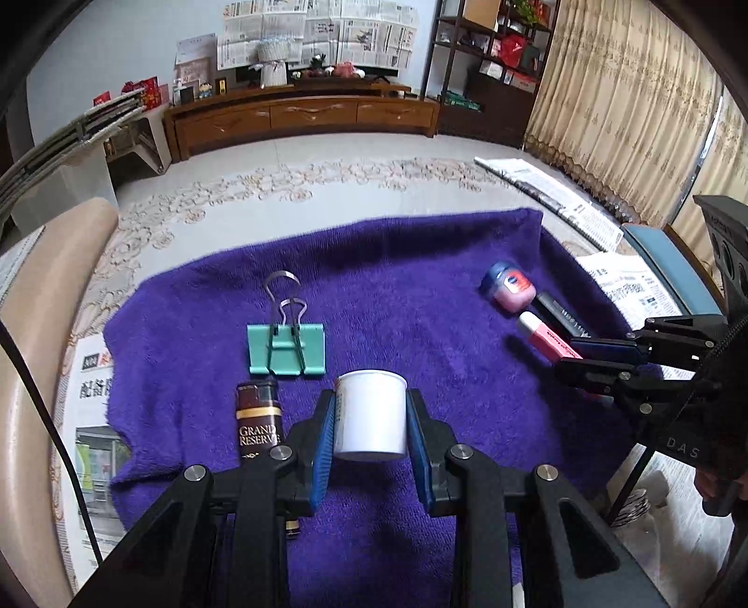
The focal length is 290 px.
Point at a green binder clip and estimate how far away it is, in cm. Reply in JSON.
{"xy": [281, 349], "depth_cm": 14.7}
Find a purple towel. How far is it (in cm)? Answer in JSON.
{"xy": [391, 288], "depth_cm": 19.8}
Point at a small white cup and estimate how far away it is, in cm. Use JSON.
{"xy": [370, 397], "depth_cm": 10.2}
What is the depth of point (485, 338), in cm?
18.0
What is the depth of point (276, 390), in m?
0.141
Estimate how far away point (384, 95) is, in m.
1.477
